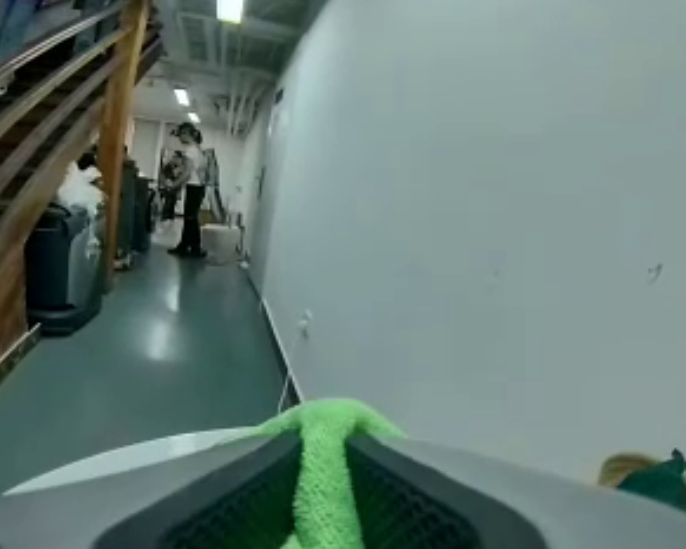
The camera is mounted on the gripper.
Would you say pixel x=48, y=17 sits under 500 centimetres away from the camera?
A. No
B. Yes
B
Please report the distance between the lens and pixel x=500, y=217.
A. 55.6 centimetres
B. 151.1 centimetres
C. 91.7 centimetres
A
how far away is pixel x=373, y=298 from the camera in this shot
A. 196.2 centimetres
B. 97.1 centimetres
C. 396.7 centimetres
B
